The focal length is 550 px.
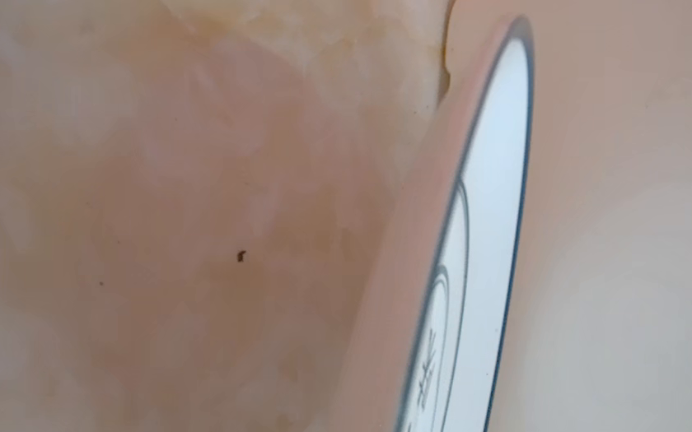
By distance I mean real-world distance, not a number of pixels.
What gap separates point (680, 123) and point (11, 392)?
20.9cm

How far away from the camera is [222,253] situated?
169 millimetres

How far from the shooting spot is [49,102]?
0.428 ft

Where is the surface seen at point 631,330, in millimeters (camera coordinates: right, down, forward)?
(98, 38, 196)

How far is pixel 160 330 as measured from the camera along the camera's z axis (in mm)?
152

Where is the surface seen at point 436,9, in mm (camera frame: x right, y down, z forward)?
(37, -81, 256)

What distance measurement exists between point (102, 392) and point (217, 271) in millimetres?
47

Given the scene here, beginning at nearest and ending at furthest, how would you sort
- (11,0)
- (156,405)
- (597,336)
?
(11,0) → (156,405) → (597,336)

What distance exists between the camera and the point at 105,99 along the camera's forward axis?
5.58 inches

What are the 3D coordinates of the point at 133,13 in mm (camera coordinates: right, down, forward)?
(-56, -48, 148)

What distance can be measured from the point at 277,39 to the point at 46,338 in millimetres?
111

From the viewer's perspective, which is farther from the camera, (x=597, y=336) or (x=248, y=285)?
(x=597, y=336)

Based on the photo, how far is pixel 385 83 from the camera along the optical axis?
0.757 feet

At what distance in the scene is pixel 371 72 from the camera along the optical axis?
22.4cm

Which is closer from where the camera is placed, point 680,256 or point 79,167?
point 79,167

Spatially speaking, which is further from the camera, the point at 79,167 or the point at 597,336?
the point at 597,336

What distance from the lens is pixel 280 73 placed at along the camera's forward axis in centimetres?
18.7

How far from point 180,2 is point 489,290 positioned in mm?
118

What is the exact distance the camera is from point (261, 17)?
0.181m

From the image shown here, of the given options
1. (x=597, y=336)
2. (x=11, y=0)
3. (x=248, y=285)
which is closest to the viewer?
(x=11, y=0)

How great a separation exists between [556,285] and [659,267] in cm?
3.6

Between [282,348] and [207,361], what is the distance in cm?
3.2

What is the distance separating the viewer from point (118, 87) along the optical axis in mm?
144
